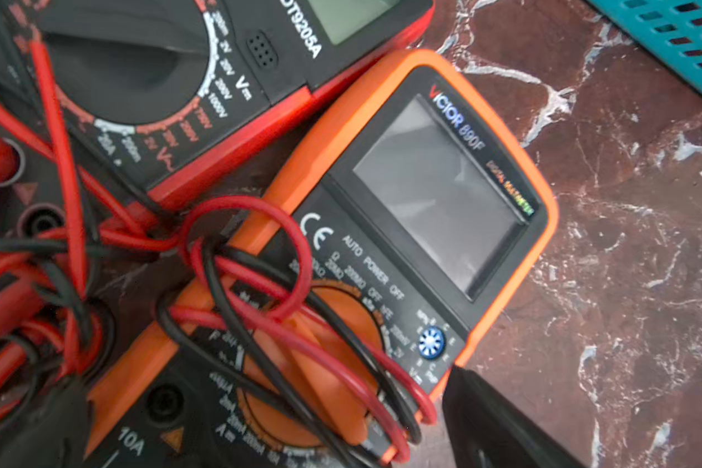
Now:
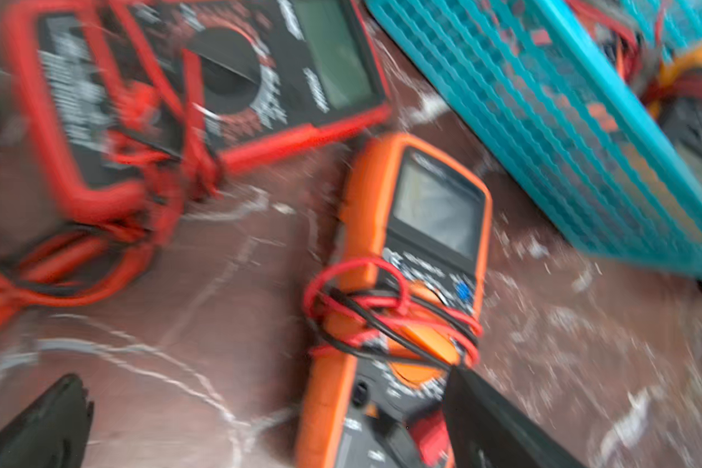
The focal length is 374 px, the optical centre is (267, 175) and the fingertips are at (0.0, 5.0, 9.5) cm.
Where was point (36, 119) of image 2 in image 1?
out of view
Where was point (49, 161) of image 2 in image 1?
out of view
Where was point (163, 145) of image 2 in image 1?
[24, 232]
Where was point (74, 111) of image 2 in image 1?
out of view
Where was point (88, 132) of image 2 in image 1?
out of view
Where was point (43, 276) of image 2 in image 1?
out of view
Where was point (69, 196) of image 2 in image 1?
out of view
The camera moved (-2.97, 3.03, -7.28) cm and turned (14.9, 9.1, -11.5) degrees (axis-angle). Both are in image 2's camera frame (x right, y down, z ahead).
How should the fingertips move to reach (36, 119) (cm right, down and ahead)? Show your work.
Same point in image 1: out of view, so can't triangulate
Depth by eye ≈ 14.0 cm
Right of the camera = (x − centre x) × depth / focal length = (36 − 267) × 14.0 / 374 = -8.6 cm
Down from the camera = (y − centre y) × depth / focal length = (119 − 175) × 14.0 / 374 = -2.1 cm
Offset = (right, down, depth) − fingertips = (-8.6, -2.1, 14.0) − (0.0, 5.0, 9.5) = (-8.6, -7.1, 4.5) cm
Would closing now pinch that exact spot? no
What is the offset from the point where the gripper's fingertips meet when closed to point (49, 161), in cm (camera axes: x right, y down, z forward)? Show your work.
Same point in image 1: out of view, so can't triangulate
Depth by eye ≈ 14.0 cm
Right of the camera = (x − centre x) × depth / focal length = (49 − 267) × 14.0 / 374 = -8.2 cm
Down from the camera = (y − centre y) × depth / focal length = (161 − 175) × 14.0 / 374 = -0.5 cm
Offset = (right, down, depth) − fingertips = (-8.2, -0.5, 14.0) − (0.0, 5.0, 9.5) = (-8.2, -5.5, 4.5) cm
Would closing now pinch that exact spot? no
